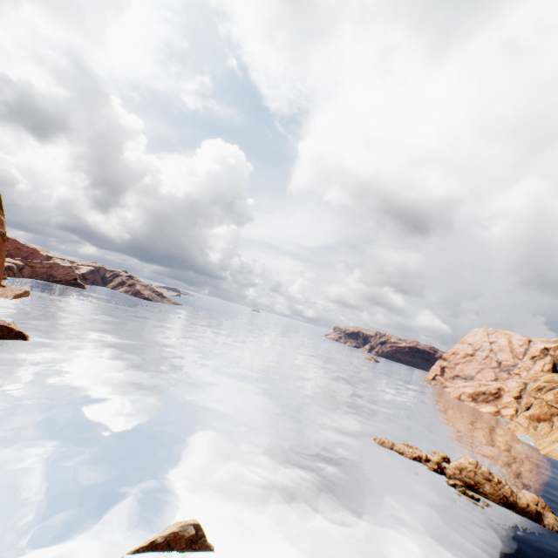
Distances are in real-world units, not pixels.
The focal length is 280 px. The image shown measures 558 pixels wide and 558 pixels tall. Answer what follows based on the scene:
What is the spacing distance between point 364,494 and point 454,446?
2682 centimetres

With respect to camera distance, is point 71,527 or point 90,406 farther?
point 90,406

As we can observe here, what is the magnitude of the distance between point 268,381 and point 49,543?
3734 centimetres

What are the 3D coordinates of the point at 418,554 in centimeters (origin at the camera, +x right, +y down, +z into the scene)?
(877, 1735, 1759)

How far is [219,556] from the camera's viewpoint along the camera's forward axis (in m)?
13.8

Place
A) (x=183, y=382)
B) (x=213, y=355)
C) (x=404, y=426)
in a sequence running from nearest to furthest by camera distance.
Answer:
(x=183, y=382), (x=404, y=426), (x=213, y=355)

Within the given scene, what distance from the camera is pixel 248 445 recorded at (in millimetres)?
25016

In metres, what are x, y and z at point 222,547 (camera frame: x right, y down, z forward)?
(-2.90, 13.82, 14.38)

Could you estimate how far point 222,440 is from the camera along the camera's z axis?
24.8 meters

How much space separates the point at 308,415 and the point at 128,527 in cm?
2623

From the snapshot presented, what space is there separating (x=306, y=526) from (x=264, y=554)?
12.5ft

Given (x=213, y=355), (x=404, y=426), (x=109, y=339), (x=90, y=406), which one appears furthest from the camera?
(x=213, y=355)

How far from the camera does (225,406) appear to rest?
106ft

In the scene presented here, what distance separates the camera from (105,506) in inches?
587

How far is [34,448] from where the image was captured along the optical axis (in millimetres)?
17656

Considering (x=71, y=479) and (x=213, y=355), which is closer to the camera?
(x=71, y=479)

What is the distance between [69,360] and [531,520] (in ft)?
165

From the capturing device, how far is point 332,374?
234ft

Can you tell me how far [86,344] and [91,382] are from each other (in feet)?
48.6

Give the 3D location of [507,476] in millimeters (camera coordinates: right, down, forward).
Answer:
(28403, 24508, 34625)

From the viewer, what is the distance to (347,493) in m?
22.0

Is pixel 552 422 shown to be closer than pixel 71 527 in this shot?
No

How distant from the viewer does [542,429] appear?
57.9 m
